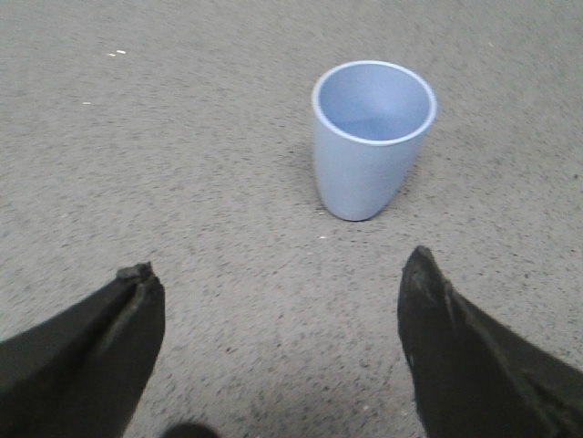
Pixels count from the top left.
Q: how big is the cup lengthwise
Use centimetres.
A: 11.4 cm.
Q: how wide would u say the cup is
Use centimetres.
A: 7.2 cm.
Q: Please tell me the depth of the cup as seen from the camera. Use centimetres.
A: 33.3 cm.
